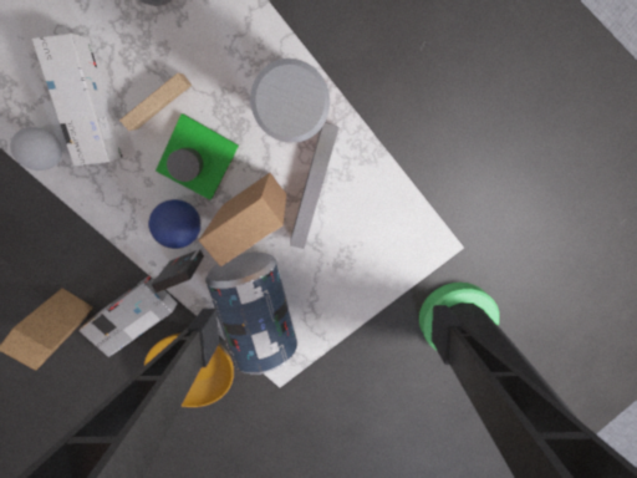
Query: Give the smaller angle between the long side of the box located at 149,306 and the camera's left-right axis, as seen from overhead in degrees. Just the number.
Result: 36
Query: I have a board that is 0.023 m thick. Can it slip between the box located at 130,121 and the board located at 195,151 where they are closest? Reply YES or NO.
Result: NO
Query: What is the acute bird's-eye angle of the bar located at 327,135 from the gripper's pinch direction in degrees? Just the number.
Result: 73
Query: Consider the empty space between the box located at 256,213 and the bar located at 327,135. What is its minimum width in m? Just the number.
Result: 0.017
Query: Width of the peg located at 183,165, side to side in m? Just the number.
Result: 0.030
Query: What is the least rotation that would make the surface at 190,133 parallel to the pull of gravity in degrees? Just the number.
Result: 90
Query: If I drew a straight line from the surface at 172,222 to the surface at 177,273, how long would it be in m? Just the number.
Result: 0.050
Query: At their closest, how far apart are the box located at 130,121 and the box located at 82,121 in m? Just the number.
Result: 0.015
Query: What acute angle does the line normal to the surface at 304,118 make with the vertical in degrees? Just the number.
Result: 0
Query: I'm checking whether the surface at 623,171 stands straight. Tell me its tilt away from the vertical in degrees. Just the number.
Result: 90
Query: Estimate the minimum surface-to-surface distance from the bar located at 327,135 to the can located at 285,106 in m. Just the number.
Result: 0.009
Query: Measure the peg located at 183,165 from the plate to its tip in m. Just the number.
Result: 0.018
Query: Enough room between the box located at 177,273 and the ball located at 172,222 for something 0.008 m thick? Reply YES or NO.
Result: YES
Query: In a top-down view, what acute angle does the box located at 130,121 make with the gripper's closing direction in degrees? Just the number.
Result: 34
